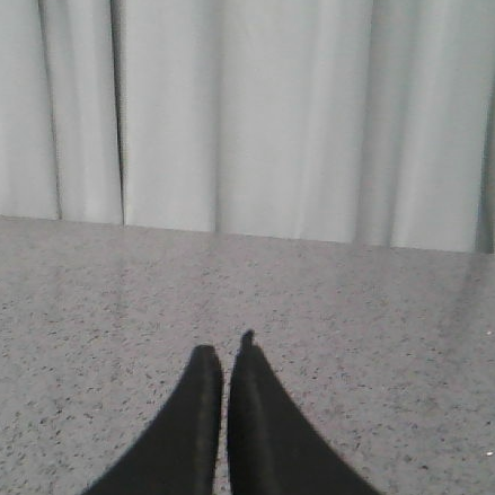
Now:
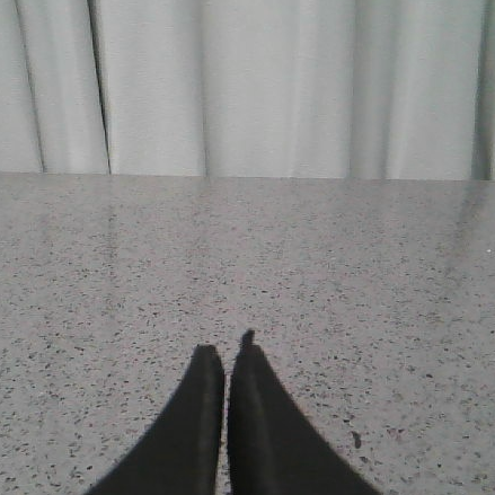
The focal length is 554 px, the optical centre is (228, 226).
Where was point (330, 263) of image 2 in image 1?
[334, 336]
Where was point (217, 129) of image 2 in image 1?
[229, 187]
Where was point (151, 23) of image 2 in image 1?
[173, 87]
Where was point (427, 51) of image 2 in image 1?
[436, 128]
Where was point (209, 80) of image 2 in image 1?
[224, 141]
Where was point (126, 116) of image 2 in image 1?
[143, 172]
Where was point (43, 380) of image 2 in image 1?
[52, 449]
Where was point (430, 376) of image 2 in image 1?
[425, 467]
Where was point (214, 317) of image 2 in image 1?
hidden
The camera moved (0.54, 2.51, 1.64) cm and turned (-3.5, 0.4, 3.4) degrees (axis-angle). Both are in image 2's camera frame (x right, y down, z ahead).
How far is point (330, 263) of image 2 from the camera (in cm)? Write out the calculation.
In image 1: (334, 336)
Lens distortion: small
With the camera's turn undone = (334, 336) rotated by (3.5, -0.4, -3.4) degrees = (334, 295)
Parallax in y = 295 − 263 = 32 px
Pixels from centre = 295 − 226 = 69 px
Depth = (focal length × move down − pixels from centre × move ahead) / parallax = (554 × 2.51 − 69 × 1.64) / 32 = (1390.54 − 113.16) / 32 = 1277.38 / 32 = 39.9 cm
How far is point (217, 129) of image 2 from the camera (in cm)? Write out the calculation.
In image 1: (229, 187)
Lens distortion: small
With the camera's turn undone = (229, 187) rotated by (3.5, -0.4, -3.4) degrees = (222, 153)
Parallax in y = 153 − 129 = 24 px
Pixels from centre = 153 − 226 = -73 px
Depth = (focal length × move down − pixels from centre × move ahead) / parallax = (554 × 2.51 − (-73) × 1.64) / 24 = (1390.54 − (-119.72)) / 24 = 1510.26 / 24 = 62.9 cm
